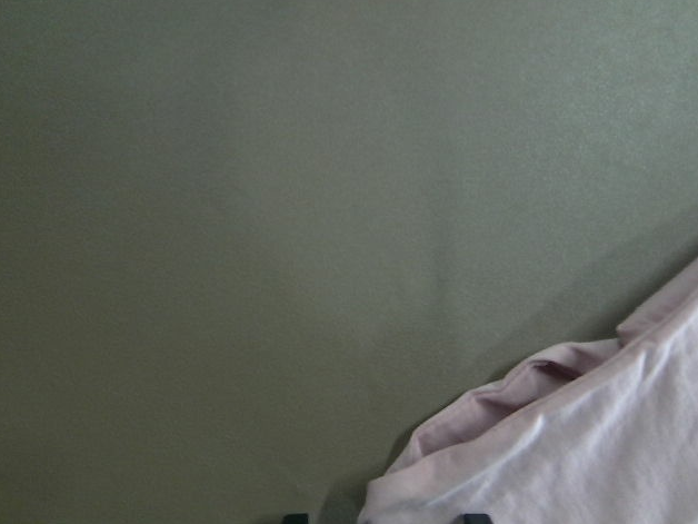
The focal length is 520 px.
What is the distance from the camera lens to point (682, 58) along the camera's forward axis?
0.186 m

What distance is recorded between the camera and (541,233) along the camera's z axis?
17.3cm

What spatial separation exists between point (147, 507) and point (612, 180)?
183 millimetres

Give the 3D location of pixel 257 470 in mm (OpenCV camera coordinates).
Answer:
(-28, 63, 157)

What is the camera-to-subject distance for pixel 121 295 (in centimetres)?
15.7

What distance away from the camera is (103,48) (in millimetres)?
163

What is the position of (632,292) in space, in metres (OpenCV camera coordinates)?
(0.096, 0.010, 0.175)

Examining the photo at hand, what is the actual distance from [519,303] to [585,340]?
0.026 meters

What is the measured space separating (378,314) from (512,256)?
4.9 cm

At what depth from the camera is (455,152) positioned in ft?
0.562

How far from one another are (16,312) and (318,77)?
0.118 metres

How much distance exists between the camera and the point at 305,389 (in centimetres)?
16.0

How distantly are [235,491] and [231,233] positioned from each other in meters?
0.078

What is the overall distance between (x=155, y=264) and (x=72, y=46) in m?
0.074

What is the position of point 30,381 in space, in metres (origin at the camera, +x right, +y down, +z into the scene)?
(-0.094, 0.035, 0.153)

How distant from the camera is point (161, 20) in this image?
16.6 cm

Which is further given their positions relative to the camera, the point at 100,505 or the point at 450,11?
the point at 450,11

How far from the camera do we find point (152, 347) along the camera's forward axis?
0.156 metres

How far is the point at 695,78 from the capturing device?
18.6 centimetres

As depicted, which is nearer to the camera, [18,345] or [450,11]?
[18,345]
